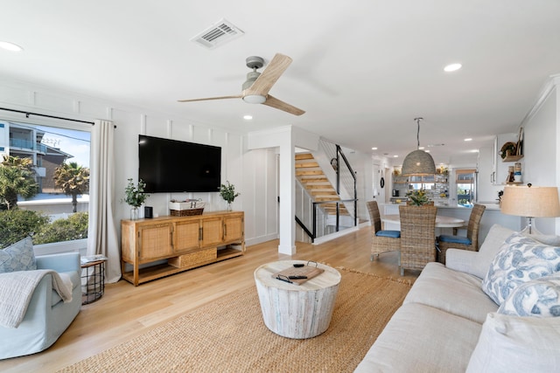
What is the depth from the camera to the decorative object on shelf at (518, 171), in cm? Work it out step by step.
Opposite edges: (518, 162), (517, 183)
Real span parallel to the image plane ≈ 39.8 cm
Apparent span = √((518 − 517)² + (183 − 162)²) = 21 px
Focal length ≈ 270 px
Distance from the camera = focal length × real span ÷ apparent span = 270 × 39.8 ÷ 21 = 511.7 cm
